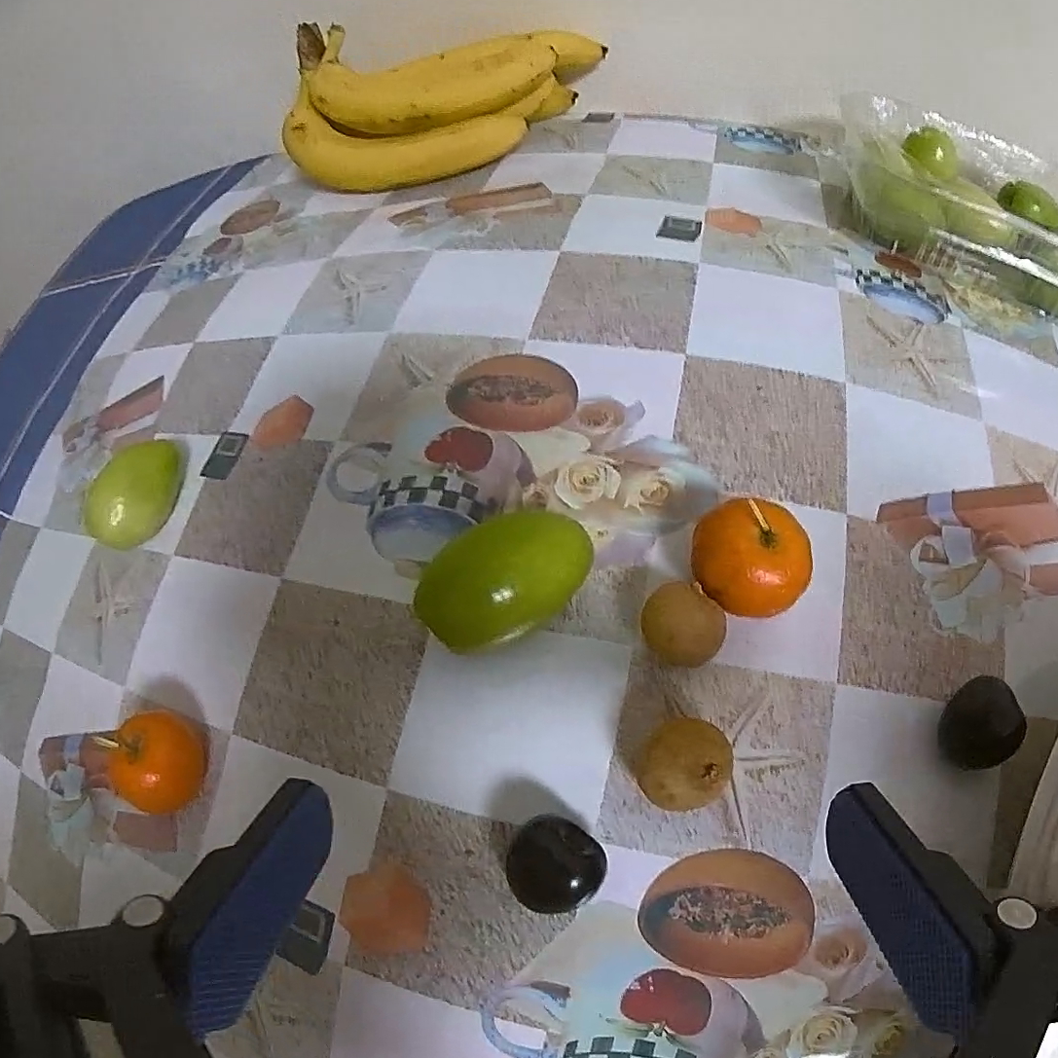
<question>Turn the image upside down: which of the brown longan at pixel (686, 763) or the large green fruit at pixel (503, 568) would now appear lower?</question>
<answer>The large green fruit</answer>
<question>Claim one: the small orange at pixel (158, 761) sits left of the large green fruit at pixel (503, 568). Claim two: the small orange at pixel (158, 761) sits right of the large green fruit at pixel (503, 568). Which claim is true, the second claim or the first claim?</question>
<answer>The first claim</answer>
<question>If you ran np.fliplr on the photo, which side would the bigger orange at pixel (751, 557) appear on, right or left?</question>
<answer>Left</answer>
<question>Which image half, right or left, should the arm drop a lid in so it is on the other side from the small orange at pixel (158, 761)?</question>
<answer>Right</answer>
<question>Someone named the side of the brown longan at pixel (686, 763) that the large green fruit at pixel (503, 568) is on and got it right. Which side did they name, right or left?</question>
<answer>Left</answer>
